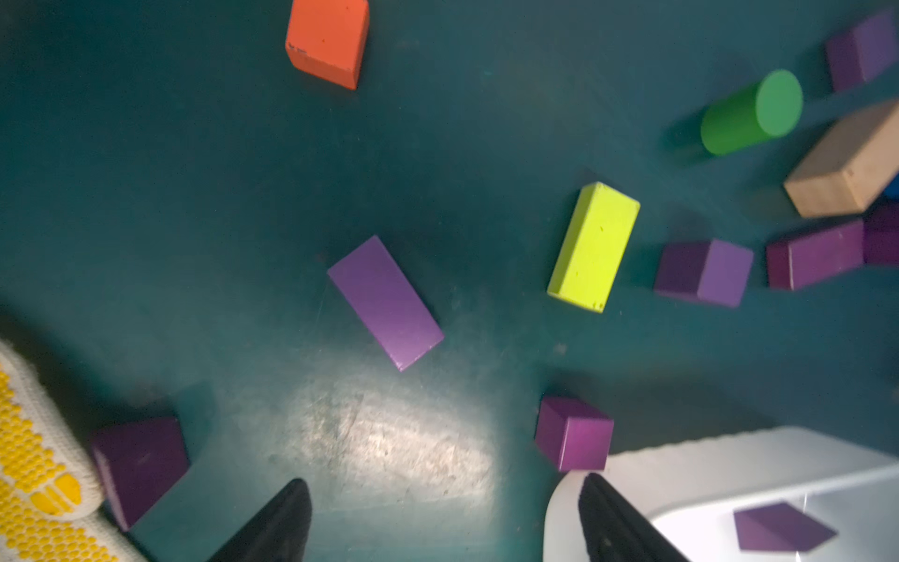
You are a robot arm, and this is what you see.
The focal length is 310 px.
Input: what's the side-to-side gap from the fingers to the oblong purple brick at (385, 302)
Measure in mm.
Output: Left 29 millimeters
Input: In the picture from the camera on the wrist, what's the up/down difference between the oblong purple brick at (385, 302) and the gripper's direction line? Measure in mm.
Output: Up 17 millimeters
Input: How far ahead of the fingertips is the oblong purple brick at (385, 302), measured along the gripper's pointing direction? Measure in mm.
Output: Approximately 78 millimeters
